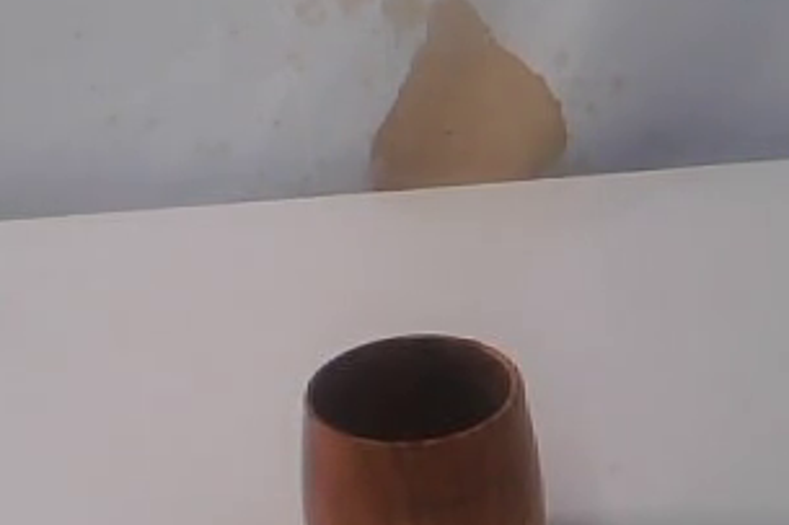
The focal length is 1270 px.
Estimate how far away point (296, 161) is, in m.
0.736
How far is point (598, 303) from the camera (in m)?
0.576
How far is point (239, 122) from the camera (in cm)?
72.7
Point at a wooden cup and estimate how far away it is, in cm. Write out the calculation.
Location: (422, 459)
Edges: (303, 487), (541, 487)
Size in pixels = 541 - 303 = 238 px
True size ≈ 7.2 cm
Distance from the camera = focal length · true size / size in pixels = 1270 · 7.2 / 238 = 38.4 cm
